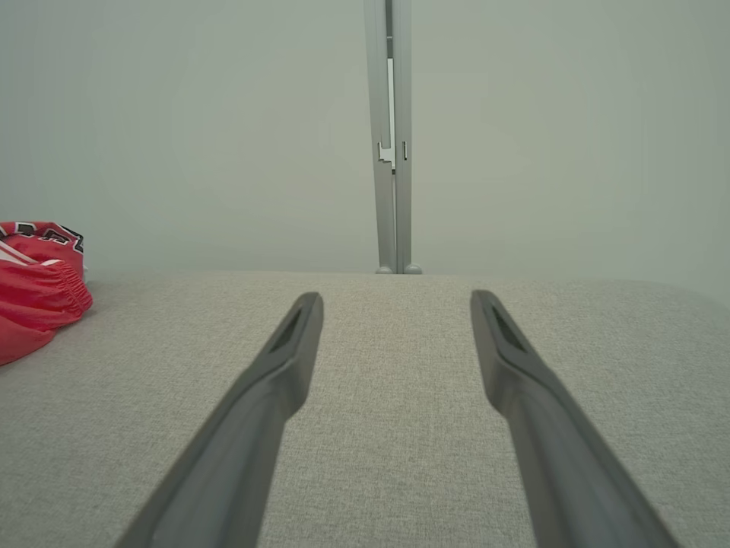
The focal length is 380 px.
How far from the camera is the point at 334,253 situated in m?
0.729

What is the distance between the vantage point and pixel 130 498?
215 mm

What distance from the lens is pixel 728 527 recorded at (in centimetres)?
17.7

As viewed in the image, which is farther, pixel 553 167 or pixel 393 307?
pixel 553 167

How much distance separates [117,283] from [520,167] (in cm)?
62.1

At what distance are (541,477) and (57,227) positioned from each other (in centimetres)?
51.7

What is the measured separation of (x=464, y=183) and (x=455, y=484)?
53.4cm

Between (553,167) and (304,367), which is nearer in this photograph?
(304,367)

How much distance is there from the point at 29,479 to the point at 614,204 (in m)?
0.796

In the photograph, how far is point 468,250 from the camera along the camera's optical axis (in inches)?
27.54

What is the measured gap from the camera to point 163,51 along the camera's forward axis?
60.9 centimetres

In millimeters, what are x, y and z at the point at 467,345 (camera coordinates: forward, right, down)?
(315, 88, 61)

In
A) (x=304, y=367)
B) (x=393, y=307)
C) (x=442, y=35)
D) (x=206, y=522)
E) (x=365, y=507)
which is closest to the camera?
(x=206, y=522)

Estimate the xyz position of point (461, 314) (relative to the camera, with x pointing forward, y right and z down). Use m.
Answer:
(0.359, 0.094, 0.039)

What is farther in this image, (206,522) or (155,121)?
(155,121)

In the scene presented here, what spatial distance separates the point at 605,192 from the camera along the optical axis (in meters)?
0.619

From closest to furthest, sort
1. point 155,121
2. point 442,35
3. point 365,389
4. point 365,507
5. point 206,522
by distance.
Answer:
point 206,522
point 365,507
point 365,389
point 442,35
point 155,121

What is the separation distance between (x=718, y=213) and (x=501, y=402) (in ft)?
2.631

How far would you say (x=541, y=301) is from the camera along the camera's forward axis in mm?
379

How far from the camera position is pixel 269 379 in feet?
0.263

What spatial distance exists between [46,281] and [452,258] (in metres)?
0.590

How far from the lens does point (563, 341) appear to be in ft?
1.036

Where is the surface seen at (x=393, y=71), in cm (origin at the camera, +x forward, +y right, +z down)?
(58.6, 4.6, -32.2)
